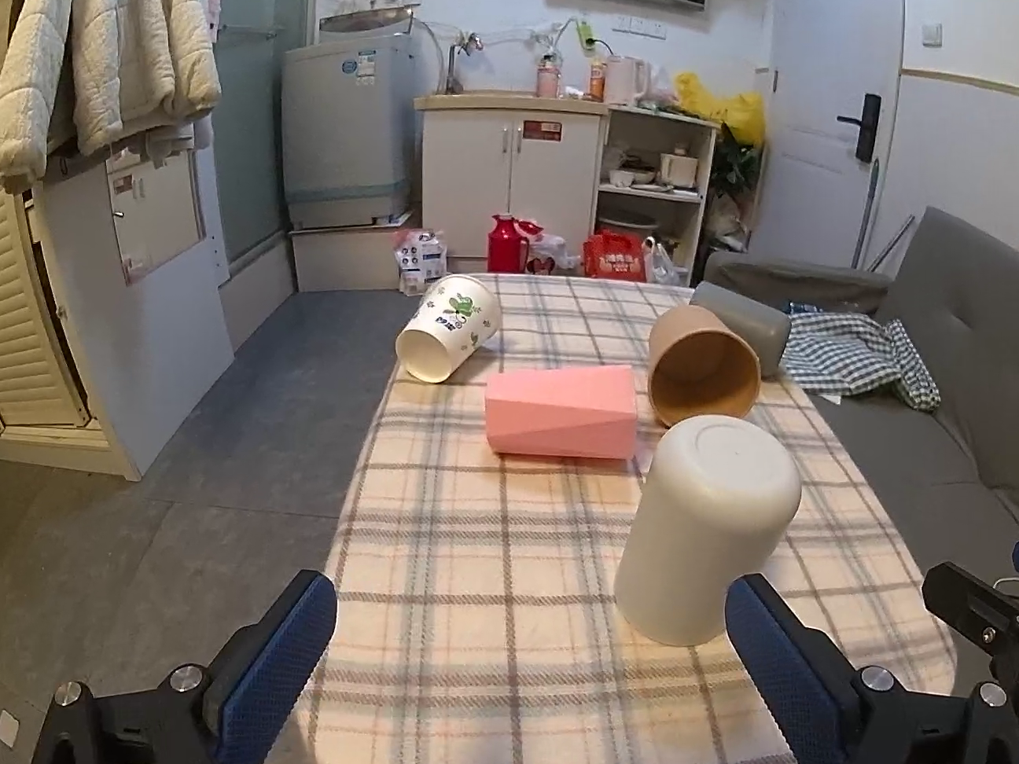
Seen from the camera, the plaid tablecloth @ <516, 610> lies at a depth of ten inches.
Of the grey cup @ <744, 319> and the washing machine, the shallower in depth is the grey cup.
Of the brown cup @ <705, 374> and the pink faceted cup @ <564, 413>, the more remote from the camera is the brown cup.
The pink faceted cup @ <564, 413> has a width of two inches.
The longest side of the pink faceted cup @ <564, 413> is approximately four inches.
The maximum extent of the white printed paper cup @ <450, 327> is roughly four inches.
